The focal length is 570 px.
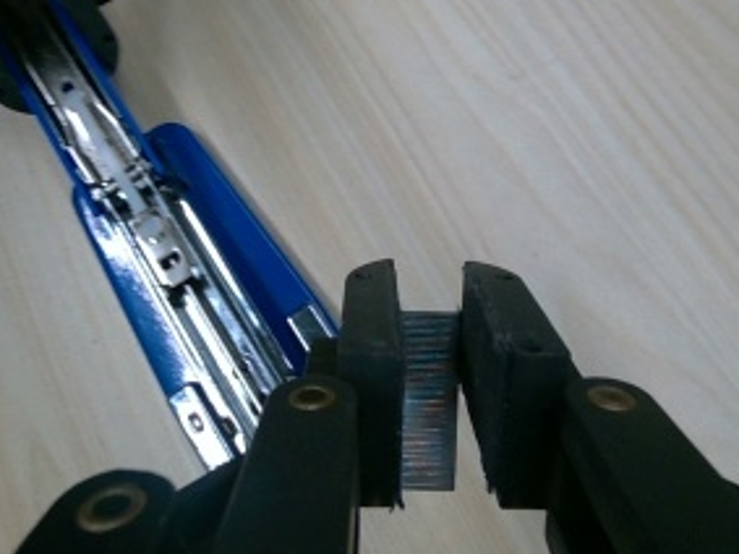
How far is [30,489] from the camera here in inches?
7.34

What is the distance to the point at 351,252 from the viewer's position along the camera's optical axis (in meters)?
0.194

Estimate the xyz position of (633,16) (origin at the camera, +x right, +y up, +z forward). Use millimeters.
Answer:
(97, 95, 204)

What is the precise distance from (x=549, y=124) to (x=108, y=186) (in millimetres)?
147

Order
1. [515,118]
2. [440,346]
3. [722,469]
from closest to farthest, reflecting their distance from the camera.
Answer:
[440,346] → [722,469] → [515,118]

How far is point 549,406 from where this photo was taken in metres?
0.074

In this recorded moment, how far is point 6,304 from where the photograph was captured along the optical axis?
201 mm

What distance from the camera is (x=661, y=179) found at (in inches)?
7.49

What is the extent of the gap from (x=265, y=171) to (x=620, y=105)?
12.8cm

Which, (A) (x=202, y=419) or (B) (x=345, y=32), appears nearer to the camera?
(A) (x=202, y=419)

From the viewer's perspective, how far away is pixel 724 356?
0.176 meters

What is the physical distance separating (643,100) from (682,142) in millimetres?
20

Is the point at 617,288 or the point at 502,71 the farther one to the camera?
the point at 502,71

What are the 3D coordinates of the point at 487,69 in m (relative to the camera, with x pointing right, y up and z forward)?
(0.043, 0.076, 0.205)

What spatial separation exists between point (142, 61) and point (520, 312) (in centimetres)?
19.4

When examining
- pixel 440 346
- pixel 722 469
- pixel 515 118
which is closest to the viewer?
pixel 440 346

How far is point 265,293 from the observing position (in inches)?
7.21

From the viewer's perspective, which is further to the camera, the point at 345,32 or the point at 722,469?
the point at 345,32

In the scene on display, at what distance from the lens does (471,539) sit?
171 millimetres

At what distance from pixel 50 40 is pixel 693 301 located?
22.1 cm

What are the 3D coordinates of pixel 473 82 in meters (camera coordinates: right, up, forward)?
(0.038, 0.070, 0.204)

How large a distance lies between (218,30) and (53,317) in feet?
0.401

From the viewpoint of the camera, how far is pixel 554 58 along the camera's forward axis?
0.203 meters
